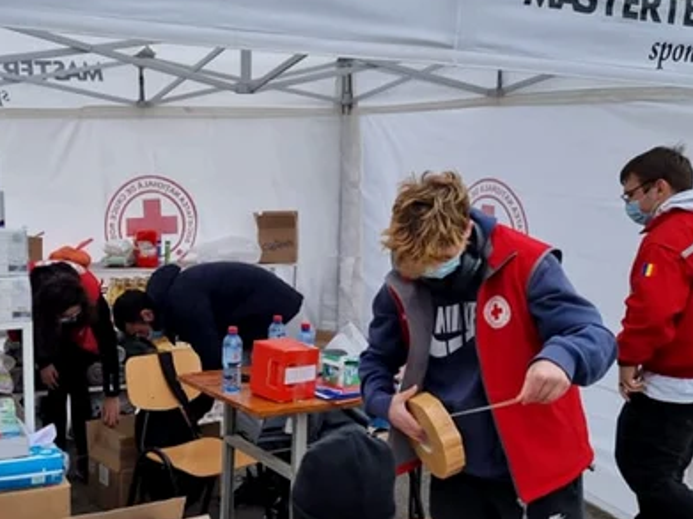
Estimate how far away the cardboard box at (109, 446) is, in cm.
384.2
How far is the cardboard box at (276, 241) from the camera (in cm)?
566.4
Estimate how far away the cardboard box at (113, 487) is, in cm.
383.0
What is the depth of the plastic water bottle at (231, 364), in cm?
322.1
